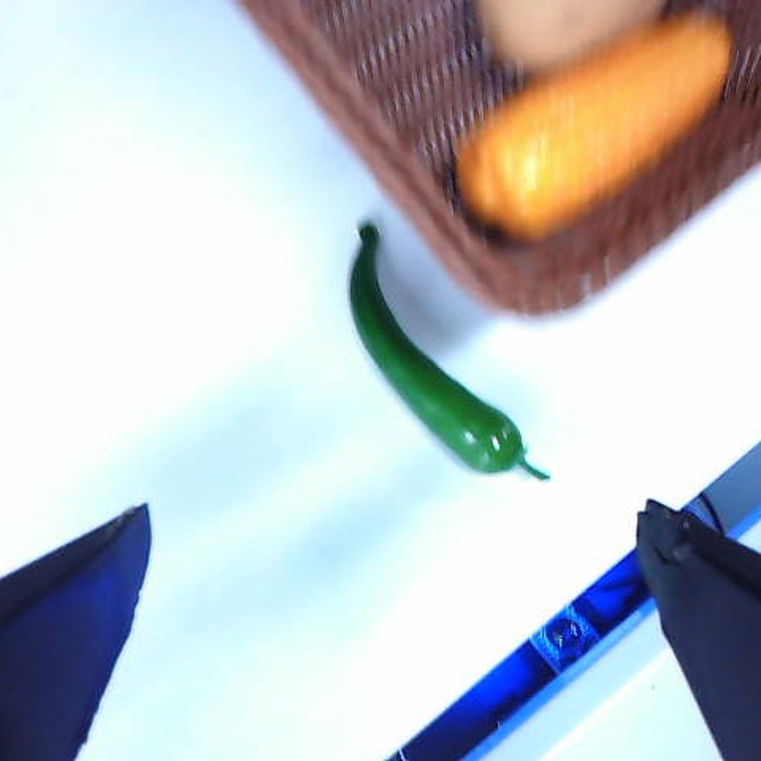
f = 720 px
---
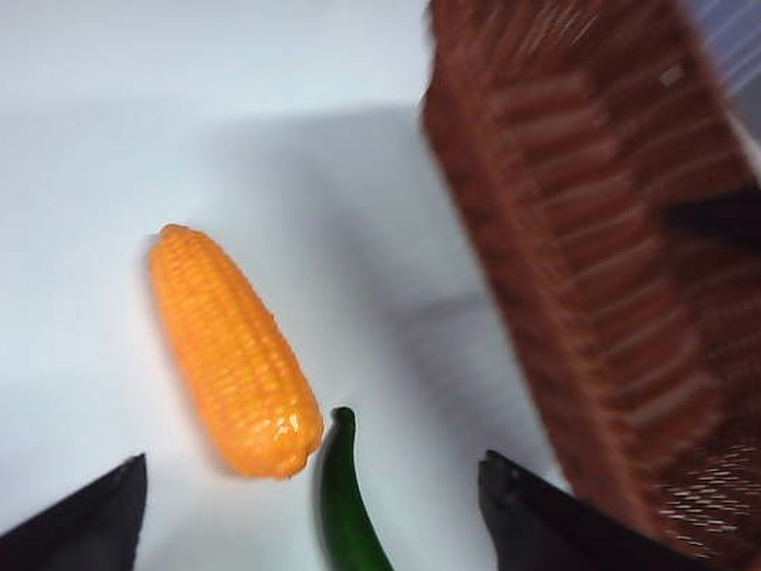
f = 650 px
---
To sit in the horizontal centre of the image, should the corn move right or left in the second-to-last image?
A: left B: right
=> A
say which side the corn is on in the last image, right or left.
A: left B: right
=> A
